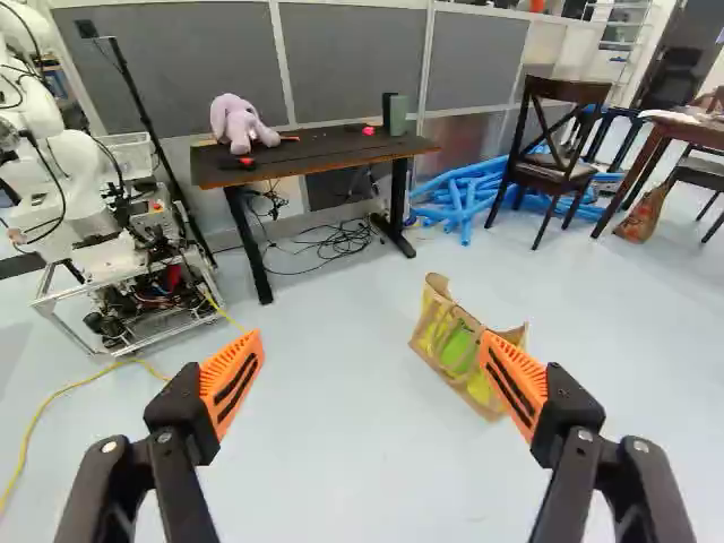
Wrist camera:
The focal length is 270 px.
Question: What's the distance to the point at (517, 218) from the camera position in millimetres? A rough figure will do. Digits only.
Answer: 2070

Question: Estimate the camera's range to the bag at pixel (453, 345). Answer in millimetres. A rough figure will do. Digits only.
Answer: 1042

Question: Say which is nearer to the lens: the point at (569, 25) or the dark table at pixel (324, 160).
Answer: dark table at pixel (324, 160)

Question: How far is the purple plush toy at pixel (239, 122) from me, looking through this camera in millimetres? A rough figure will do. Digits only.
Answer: 1162

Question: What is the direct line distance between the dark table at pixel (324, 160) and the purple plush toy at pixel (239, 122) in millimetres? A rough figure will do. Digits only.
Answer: 410

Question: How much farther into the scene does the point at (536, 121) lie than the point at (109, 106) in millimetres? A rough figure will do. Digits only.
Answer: 1122

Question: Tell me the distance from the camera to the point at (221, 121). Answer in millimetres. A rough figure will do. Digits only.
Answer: 1185

